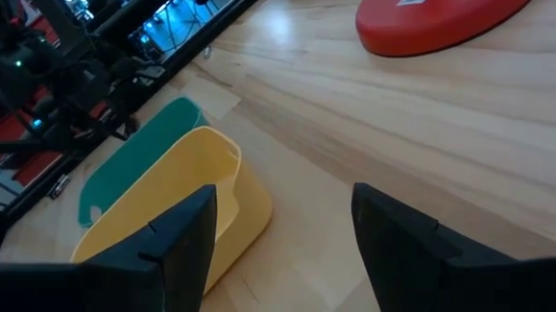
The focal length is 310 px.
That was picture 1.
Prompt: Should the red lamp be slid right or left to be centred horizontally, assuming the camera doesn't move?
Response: left

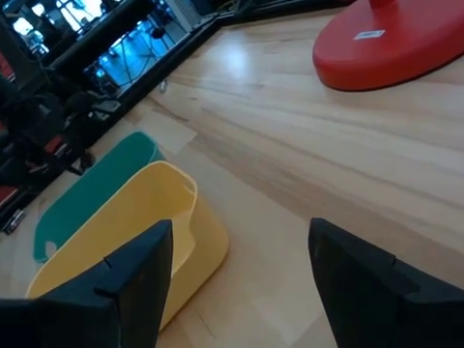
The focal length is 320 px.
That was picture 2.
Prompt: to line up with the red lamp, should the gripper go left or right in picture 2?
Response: right

